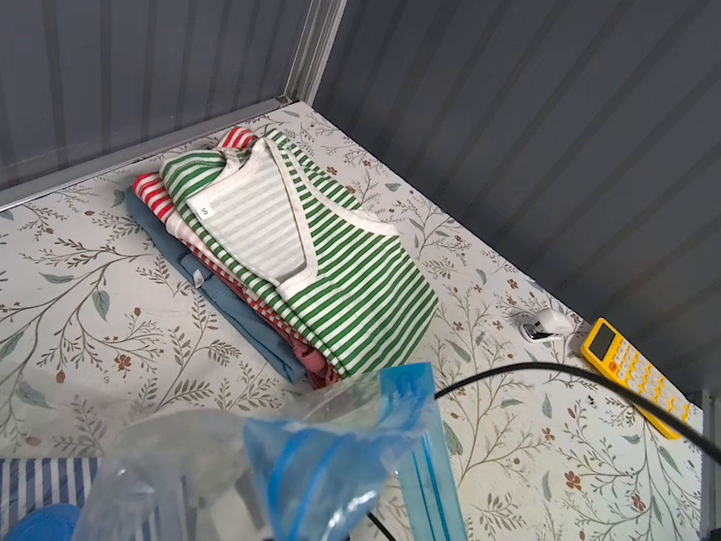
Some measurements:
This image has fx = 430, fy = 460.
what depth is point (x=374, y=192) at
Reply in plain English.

The camera sees point (x=374, y=192) at a depth of 65 centimeters.

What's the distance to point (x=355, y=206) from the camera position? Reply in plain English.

The distance between the lens and point (x=355, y=206) is 49 centimeters.

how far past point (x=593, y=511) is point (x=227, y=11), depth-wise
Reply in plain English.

Relative to point (x=593, y=511), point (x=227, y=11) is further back by 9 centimeters.

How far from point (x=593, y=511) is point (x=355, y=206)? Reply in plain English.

Point (x=355, y=206) and point (x=593, y=511) are 37 centimeters apart.

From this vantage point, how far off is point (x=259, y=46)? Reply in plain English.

Point (x=259, y=46) is at a depth of 63 centimeters.

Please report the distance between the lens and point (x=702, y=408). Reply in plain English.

The z-distance from the camera to point (x=702, y=408) is 64 centimeters.

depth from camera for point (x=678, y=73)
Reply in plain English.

By my estimate, point (x=678, y=73) is 56 centimeters from the camera.

